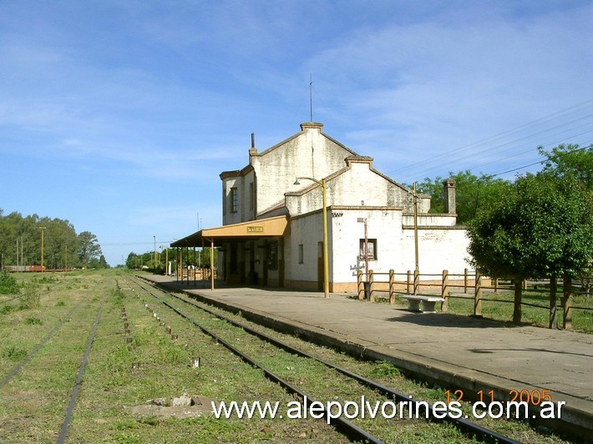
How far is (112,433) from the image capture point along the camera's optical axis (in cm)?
656

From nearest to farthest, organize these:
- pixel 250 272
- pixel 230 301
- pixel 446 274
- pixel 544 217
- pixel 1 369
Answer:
pixel 1 369 → pixel 544 217 → pixel 446 274 → pixel 230 301 → pixel 250 272

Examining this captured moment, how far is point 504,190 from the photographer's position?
13906 mm

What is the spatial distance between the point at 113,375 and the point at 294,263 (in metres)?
24.0

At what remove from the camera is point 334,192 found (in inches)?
1364

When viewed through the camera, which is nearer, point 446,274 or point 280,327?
point 280,327

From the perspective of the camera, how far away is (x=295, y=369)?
10.2m

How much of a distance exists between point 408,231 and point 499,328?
1689 cm

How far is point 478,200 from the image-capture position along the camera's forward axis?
232 feet

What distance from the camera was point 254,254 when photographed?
1644 inches

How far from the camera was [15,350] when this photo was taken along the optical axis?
42.1ft

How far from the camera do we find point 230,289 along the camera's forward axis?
3603 centimetres

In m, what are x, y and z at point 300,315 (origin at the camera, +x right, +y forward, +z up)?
(0.11, 17.97, -2.84)

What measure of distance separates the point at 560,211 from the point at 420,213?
2406 centimetres

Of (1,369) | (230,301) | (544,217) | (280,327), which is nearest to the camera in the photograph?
(1,369)

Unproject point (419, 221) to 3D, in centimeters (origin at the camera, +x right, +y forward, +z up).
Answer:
(707, 3378, 2)

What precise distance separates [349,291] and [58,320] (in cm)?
1363

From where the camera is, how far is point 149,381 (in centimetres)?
912

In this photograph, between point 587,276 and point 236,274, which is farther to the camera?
point 236,274

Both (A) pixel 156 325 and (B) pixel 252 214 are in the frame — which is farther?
(B) pixel 252 214

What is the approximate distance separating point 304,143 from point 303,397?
113 ft

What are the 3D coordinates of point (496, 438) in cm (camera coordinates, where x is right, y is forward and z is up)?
(200, 590, -217)

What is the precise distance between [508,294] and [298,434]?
82.9 ft
